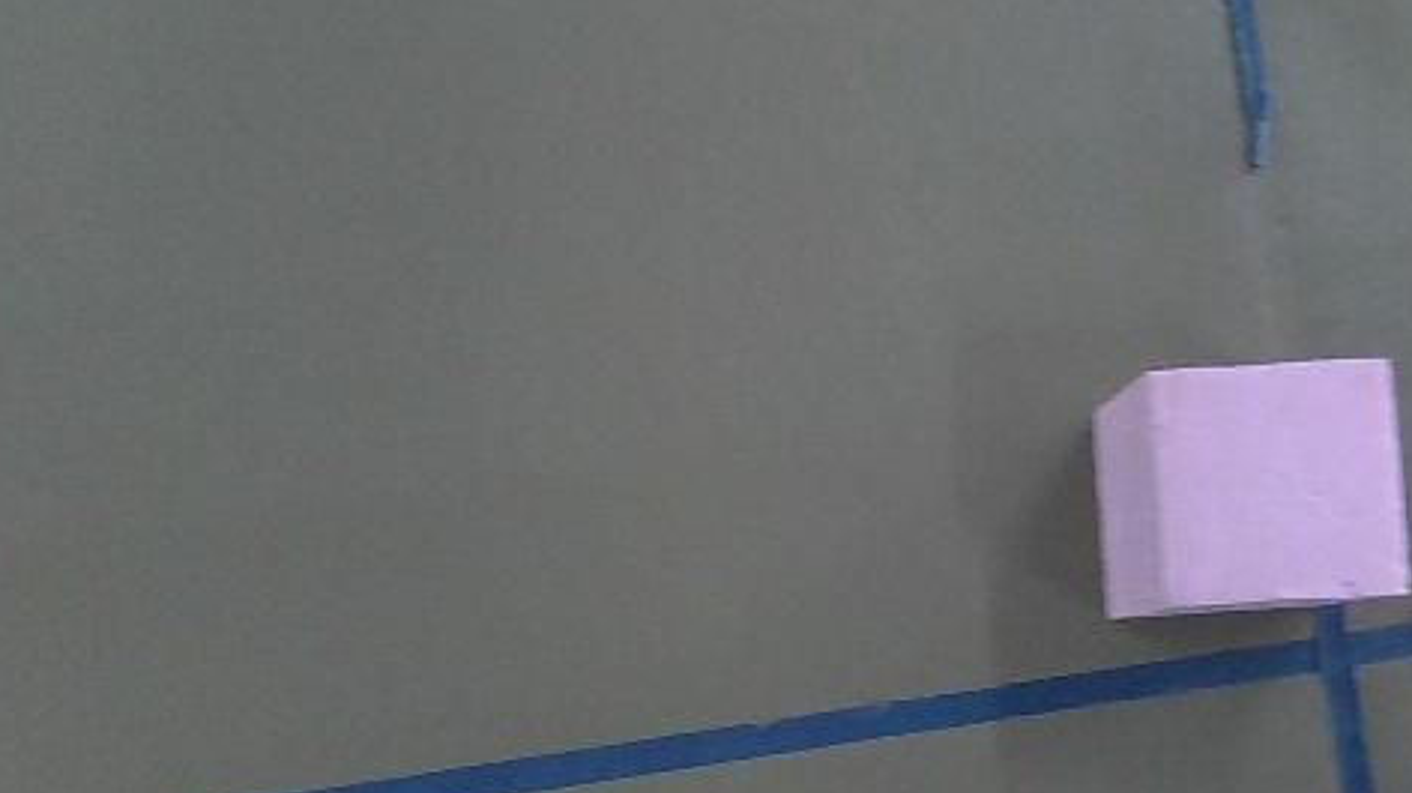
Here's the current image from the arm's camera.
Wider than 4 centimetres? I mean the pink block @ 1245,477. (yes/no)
Yes.
